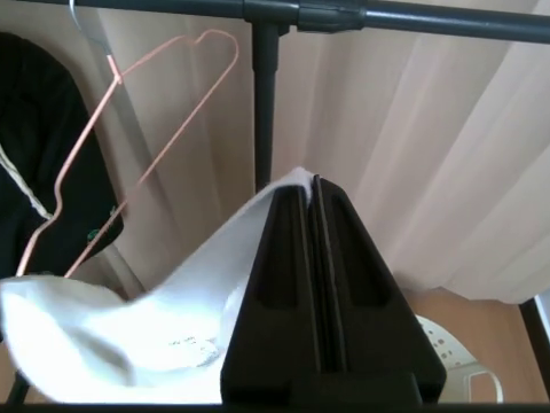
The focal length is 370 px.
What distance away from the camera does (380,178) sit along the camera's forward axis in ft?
2.730

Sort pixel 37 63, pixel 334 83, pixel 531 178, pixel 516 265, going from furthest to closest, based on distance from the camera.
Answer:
1. pixel 516 265
2. pixel 531 178
3. pixel 334 83
4. pixel 37 63

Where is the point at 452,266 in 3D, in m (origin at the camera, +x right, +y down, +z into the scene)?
(0.553, 0.187, 1.149)

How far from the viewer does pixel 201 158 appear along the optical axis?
84.3 cm

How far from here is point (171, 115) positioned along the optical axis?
706mm

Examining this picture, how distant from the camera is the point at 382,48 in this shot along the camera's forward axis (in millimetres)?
563

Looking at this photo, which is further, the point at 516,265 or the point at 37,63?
the point at 516,265

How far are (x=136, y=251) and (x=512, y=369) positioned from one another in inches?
52.15

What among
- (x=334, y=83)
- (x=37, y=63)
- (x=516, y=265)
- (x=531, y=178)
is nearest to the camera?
(x=37, y=63)

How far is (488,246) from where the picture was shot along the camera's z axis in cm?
102.2

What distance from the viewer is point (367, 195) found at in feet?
2.861

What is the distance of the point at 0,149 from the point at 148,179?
0.325 meters

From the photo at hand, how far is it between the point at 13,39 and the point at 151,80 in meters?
0.194

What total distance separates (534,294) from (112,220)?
4.445ft

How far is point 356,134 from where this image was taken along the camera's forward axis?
71.0cm

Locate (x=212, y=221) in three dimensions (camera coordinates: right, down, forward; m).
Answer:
(-0.173, 0.042, 1.042)

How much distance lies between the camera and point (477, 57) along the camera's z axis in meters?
0.563

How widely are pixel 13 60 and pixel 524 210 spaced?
3.414 feet

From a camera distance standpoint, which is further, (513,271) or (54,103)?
(513,271)

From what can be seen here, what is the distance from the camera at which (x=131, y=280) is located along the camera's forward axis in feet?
4.009

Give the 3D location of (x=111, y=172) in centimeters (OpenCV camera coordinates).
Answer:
(-36.9, -7.7, 84.7)

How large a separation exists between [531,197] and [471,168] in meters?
0.198

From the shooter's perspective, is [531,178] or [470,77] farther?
[531,178]
